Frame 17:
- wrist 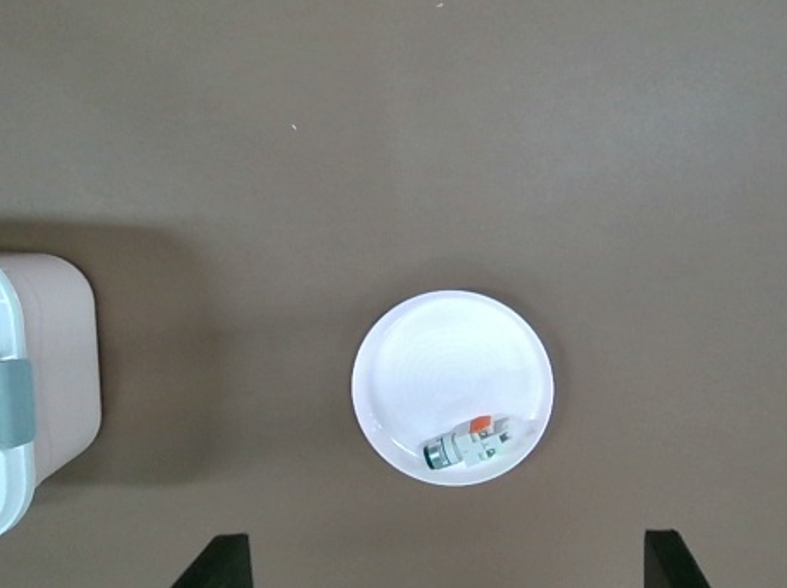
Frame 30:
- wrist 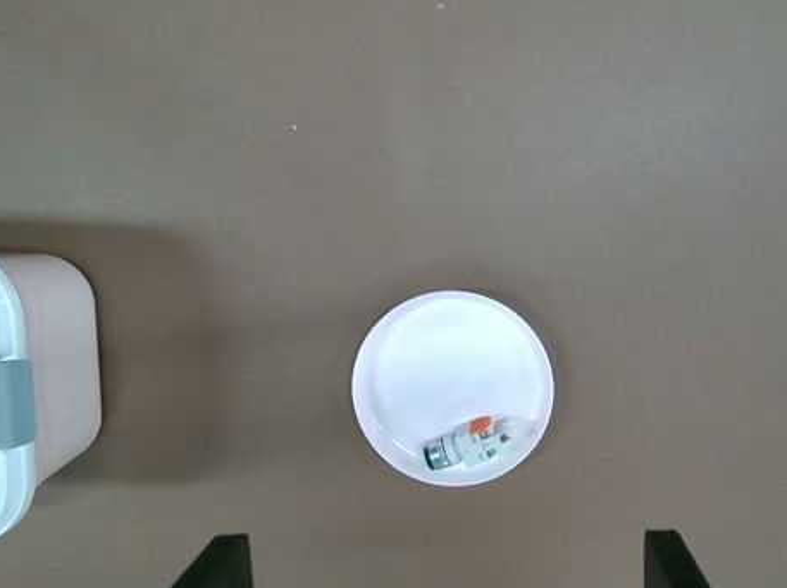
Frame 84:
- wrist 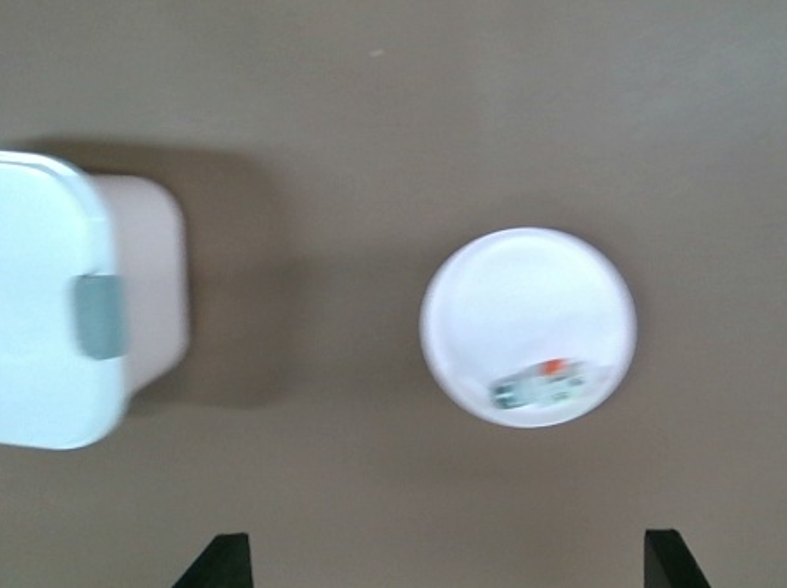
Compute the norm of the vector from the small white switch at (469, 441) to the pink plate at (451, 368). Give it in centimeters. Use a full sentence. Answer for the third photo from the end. The small white switch at (469, 441) and the pink plate at (451, 368) sit about 6.7 centimeters from each other.
